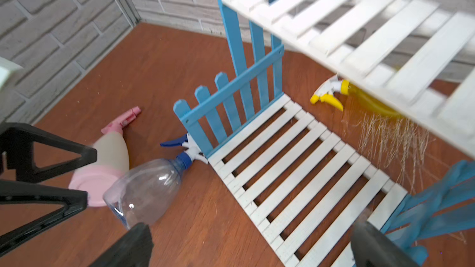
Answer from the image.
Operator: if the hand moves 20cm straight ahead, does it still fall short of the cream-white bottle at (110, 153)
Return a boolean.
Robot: True
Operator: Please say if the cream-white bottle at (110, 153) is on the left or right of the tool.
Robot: Left
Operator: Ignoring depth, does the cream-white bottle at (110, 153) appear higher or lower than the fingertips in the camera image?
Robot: Higher
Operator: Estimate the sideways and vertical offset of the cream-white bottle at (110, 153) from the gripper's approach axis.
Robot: 28.0cm left, then 16.4cm down
